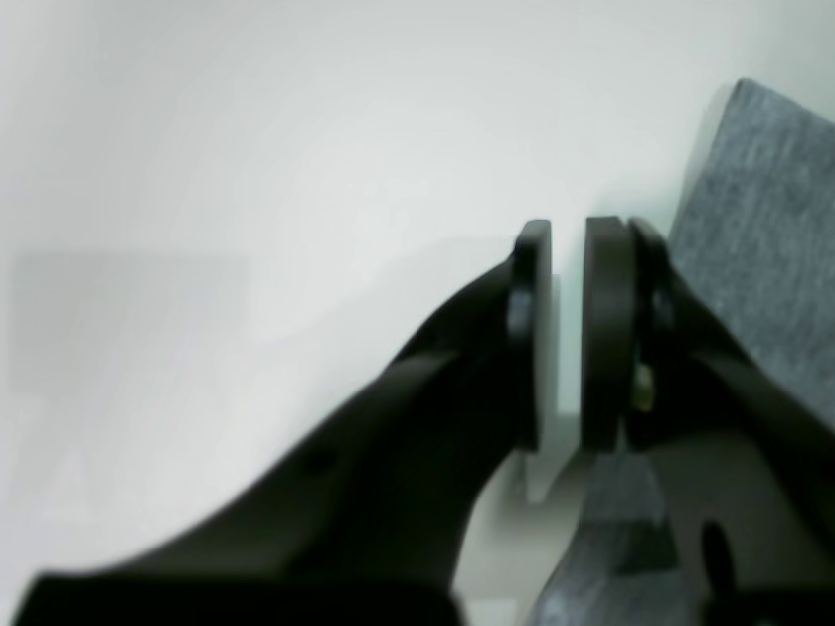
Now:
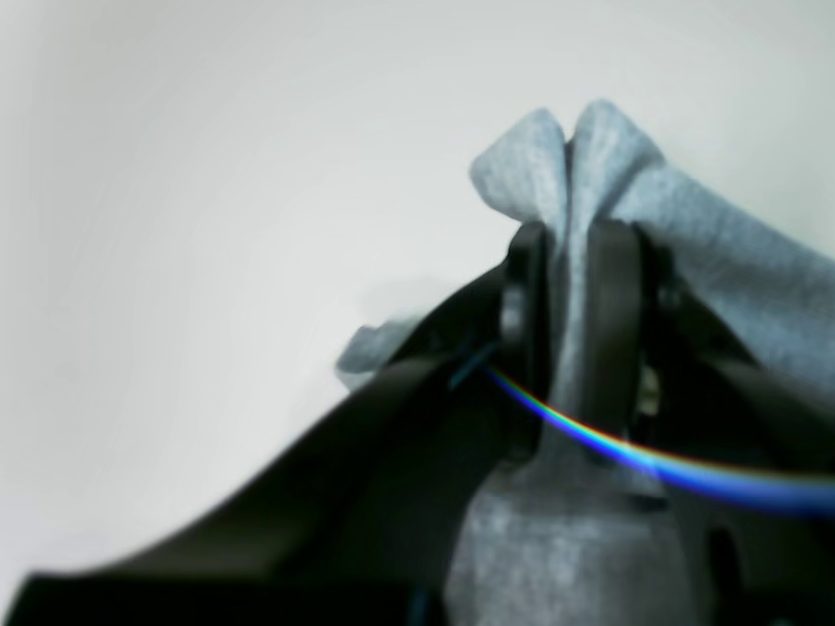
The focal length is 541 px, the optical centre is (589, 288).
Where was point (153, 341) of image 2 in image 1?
[227, 464]
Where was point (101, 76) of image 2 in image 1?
[238, 64]
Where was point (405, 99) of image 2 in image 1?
[611, 184]
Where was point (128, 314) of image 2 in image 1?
[204, 419]
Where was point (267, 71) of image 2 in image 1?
[447, 103]
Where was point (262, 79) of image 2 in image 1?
[438, 115]
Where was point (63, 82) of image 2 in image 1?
[187, 64]
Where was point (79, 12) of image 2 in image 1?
out of view
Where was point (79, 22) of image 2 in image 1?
out of view
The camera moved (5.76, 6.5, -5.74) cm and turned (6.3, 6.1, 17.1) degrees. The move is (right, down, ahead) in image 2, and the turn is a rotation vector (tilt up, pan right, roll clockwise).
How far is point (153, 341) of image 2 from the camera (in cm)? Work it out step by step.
Match in image 1: (227, 464)
Lens distortion: small
Corrected for the turn = (227, 464) rotated by (-6.3, -6.1, -17.1) degrees = (203, 673)
Parallax in y = 673 - 341 = 332 px
Pixels from centre = 673 - 288 = 385 px
Depth = (focal length * move down - pixels from centre * move ahead) / parallax = (541 * 6.5 - 385 * (-5.74)) / 332 = (3516.5 - (-2209.9)) / 332 = 5726.4 / 332 = 17.2 cm
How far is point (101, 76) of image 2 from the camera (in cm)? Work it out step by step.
Match in image 1: (238, 64)
Lens distortion: small
Corrected for the turn = (238, 64) rotated by (-6.3, -6.1, -17.1) degrees = (116, 240)
Parallax in y = 240 - 76 = 164 px
Pixels from centre = 240 - 288 = -48 px
Depth = (focal length * move down - pixels from centre * move ahead) / parallax = (541 * 6.5 - (-48) * (-5.74)) / 164 = (3516.5 - 275.52) / 164 = 3240.98 / 164 = 19.8 cm
